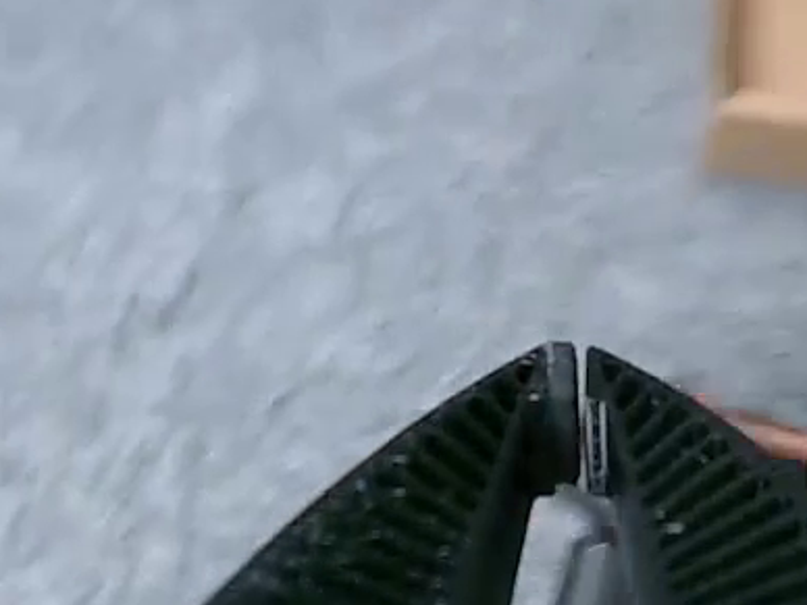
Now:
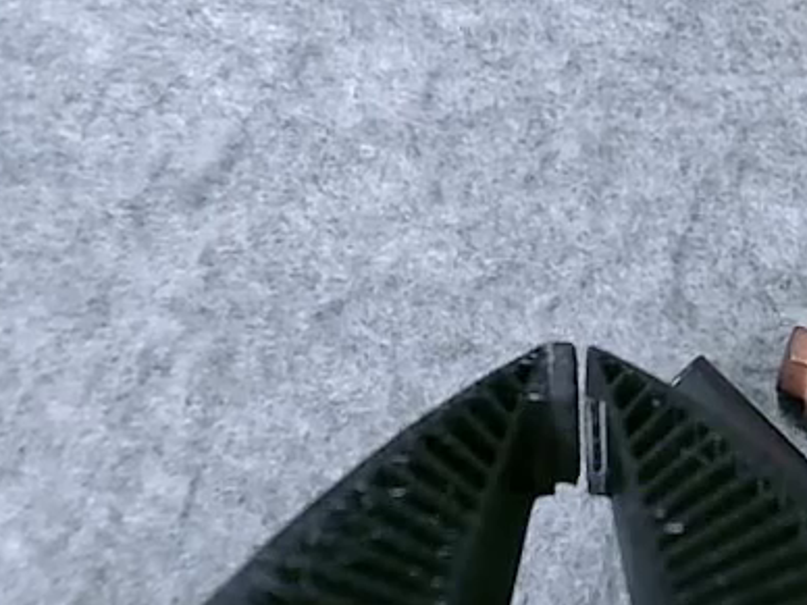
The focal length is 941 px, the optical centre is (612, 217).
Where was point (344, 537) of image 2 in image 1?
on the gripper
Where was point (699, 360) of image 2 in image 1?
hidden
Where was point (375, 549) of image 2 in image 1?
on the gripper
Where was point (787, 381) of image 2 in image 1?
hidden
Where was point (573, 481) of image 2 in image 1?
on the gripper
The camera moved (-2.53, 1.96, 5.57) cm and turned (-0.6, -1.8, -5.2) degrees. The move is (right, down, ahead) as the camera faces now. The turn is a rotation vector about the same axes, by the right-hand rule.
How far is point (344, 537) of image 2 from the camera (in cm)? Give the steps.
Same point in image 1: it moves with the camera, so can't triangulate
Depth by eye ~ 9.4 cm
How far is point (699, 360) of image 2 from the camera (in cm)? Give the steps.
Same point in image 1: hidden, so can't triangulate
Depth by eye ~ 18.2 cm
